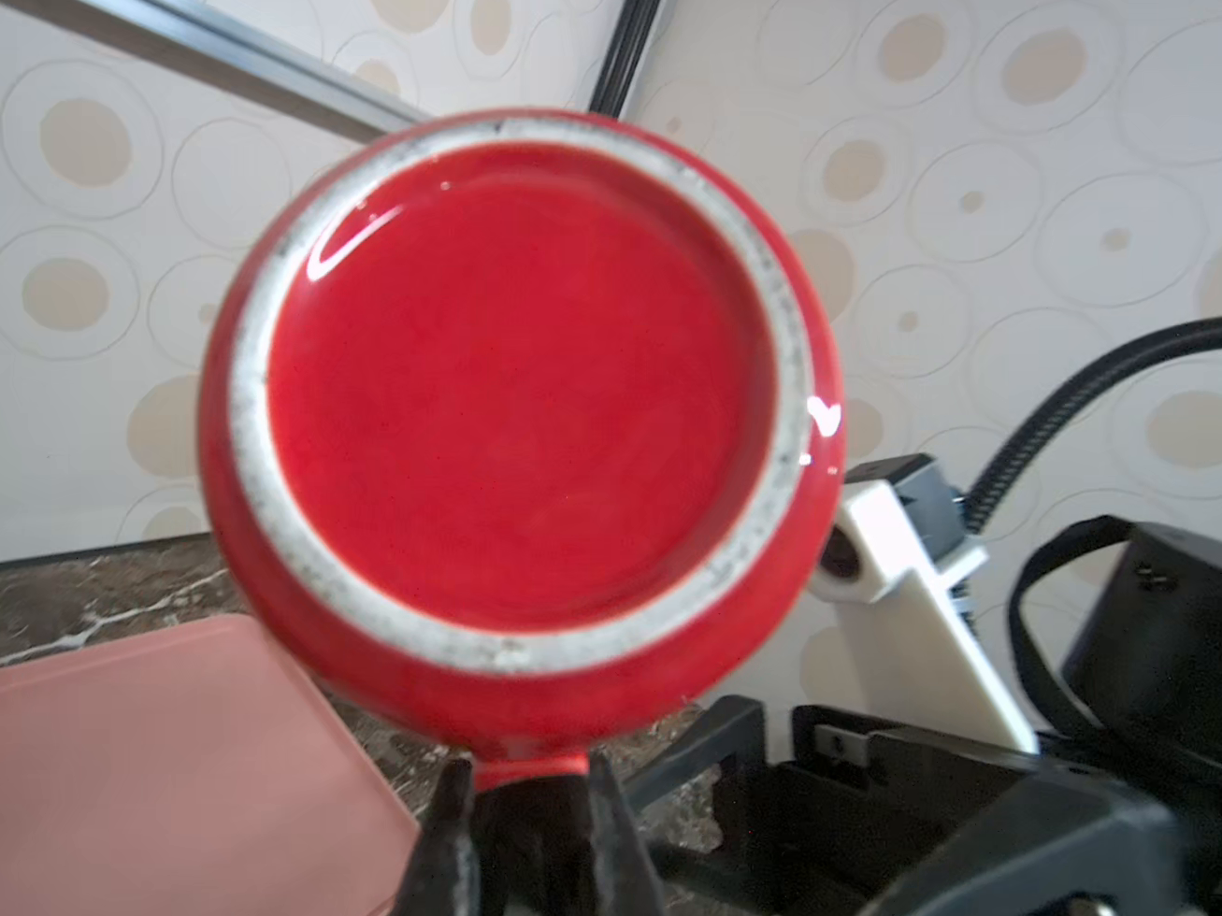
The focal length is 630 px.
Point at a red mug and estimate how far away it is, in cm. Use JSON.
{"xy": [521, 380], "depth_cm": 7.6}
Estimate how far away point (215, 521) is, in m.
0.067
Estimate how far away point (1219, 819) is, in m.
0.194
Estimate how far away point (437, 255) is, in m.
0.080
